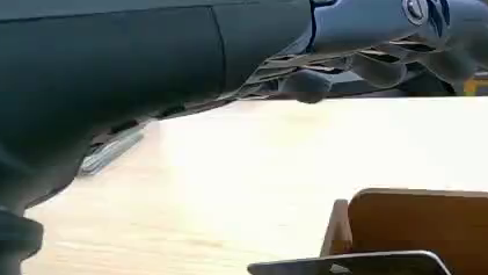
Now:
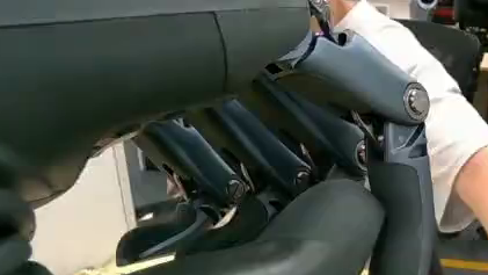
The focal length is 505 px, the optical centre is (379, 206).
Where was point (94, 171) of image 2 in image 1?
hidden
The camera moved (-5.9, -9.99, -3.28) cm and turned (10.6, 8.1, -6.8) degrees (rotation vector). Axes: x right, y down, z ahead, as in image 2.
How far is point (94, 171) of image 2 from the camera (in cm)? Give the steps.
Match in image 1: hidden, so can't triangulate
Depth by eye ≈ 57.5 cm
